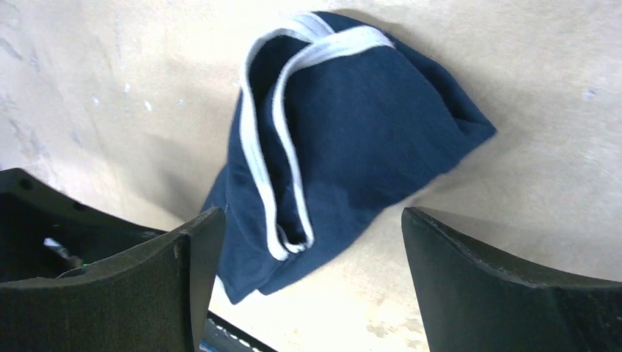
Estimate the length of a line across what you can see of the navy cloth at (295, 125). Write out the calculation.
Real span ≈ 8.9 cm
Edges: (250, 65), (369, 223)
Span in the image = √((369 − 250)² + (223 − 65)²) = 198 px
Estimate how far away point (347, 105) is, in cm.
12.6
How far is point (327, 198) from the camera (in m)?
0.15
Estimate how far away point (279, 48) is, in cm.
12.9
